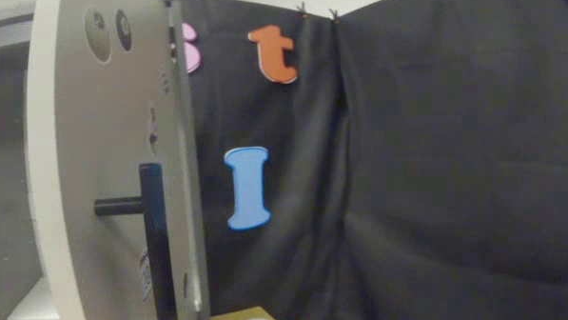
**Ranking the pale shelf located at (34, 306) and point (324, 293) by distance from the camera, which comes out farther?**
Point (324, 293).

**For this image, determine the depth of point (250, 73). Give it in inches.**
40.5 inches.

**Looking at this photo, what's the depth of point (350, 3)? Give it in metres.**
1.193 metres.

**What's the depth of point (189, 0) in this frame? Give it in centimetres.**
93.0 centimetres.

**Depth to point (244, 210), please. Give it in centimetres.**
99.5 centimetres.

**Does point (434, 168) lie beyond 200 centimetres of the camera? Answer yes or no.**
No.

